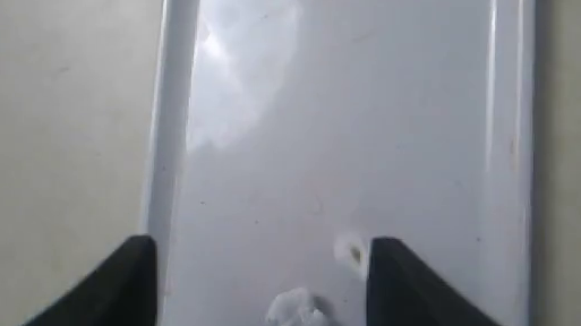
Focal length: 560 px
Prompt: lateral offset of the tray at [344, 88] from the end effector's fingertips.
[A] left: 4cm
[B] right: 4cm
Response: [B]

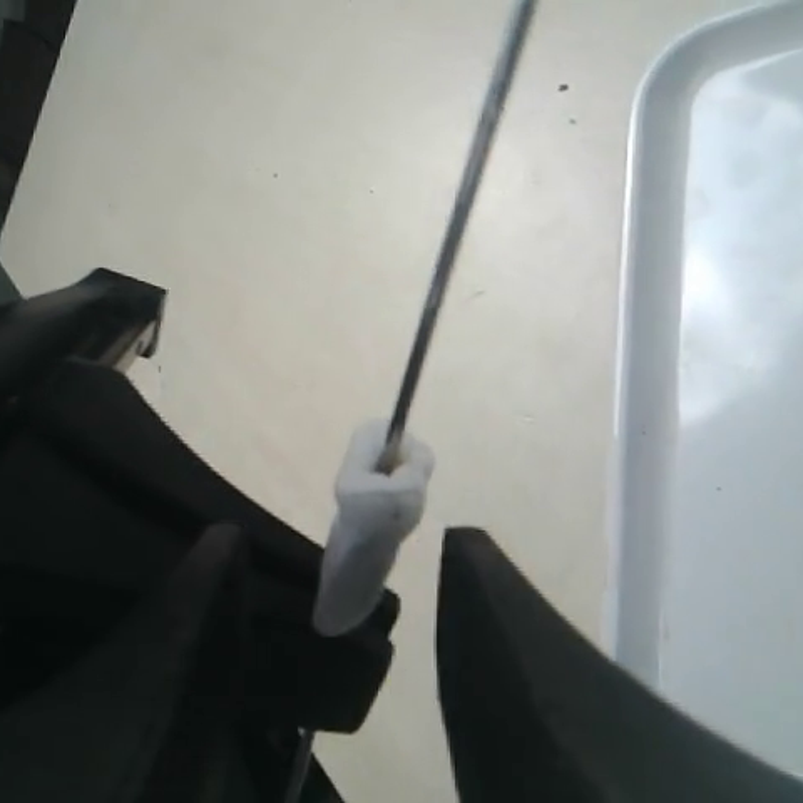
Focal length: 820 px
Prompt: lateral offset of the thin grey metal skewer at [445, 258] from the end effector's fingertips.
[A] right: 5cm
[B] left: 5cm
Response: [A]

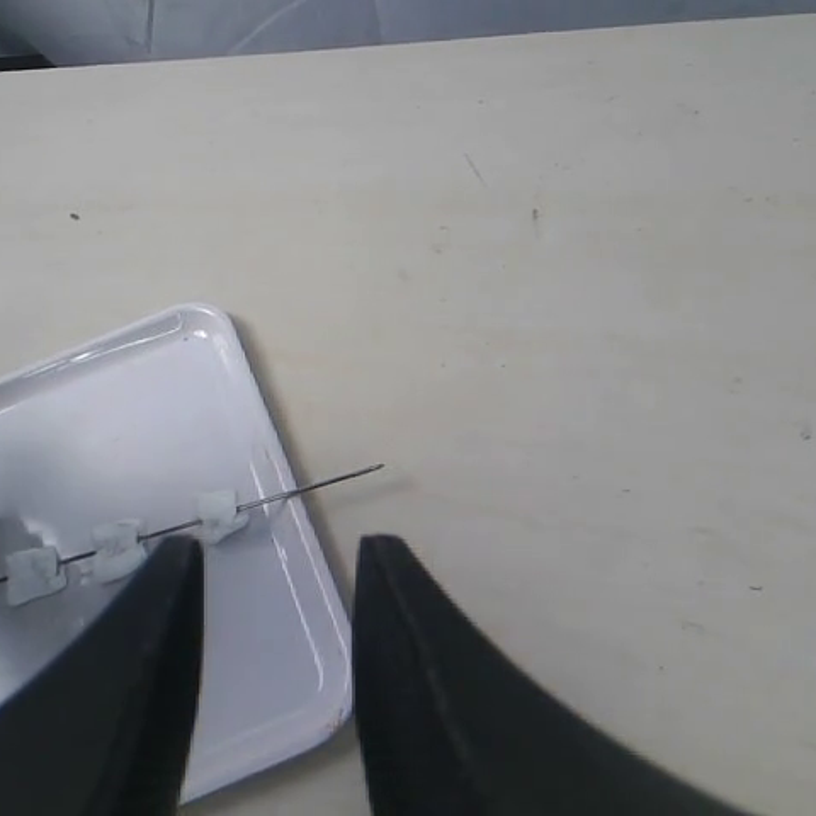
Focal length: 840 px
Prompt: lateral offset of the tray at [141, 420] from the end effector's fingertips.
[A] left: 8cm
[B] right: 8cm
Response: [A]

